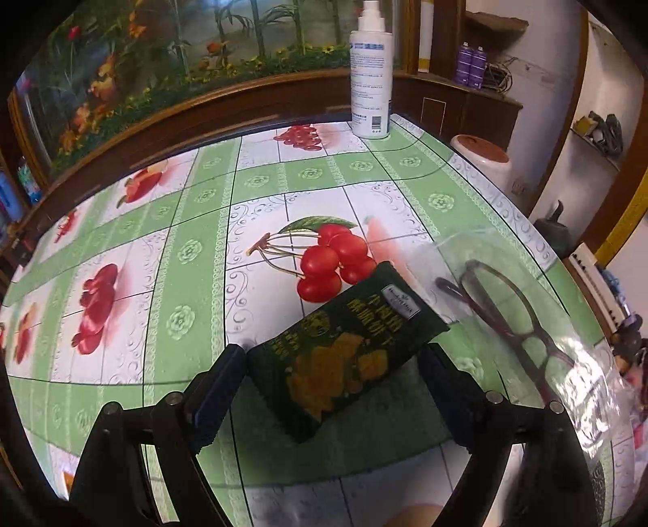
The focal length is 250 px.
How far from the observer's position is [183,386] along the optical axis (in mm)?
107

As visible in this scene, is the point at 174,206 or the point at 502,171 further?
the point at 502,171

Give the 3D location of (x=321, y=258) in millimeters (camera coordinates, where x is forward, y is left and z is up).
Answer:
(152, 6, 13)

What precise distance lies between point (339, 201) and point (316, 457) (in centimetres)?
16.7

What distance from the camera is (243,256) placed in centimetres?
15.5

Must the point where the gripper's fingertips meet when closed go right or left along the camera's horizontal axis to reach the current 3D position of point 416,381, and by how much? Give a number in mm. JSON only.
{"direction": "right", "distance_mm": 40}

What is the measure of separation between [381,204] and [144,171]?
31.6cm

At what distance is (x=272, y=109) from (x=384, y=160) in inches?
30.99

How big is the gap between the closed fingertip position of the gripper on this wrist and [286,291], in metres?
0.041

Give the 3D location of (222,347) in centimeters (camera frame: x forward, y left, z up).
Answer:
(12.0, 5.8, -3.6)

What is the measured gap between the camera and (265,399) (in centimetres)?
10.4

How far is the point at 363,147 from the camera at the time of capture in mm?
239

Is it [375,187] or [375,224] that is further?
[375,187]

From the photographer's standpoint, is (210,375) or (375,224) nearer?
(210,375)

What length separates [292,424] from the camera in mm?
97

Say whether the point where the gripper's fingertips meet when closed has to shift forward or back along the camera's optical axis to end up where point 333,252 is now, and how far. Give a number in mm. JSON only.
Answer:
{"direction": "forward", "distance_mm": 25}

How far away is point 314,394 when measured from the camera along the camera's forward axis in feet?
0.328

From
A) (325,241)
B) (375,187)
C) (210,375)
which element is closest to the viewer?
(210,375)

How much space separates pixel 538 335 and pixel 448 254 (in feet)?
0.262

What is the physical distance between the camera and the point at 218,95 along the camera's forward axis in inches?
24.93

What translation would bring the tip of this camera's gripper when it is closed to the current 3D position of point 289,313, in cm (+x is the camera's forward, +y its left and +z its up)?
(0.1, 2.3, 1.8)

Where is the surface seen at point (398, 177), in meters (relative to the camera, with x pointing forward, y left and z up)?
(0.204, -0.061, 0.090)

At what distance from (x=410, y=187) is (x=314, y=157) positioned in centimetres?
10.0

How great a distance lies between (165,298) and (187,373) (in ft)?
0.186

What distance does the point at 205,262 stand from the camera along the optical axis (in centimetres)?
15.4

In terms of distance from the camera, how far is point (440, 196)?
18.4cm

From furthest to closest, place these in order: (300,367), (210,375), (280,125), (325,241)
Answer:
(280,125), (325,241), (300,367), (210,375)
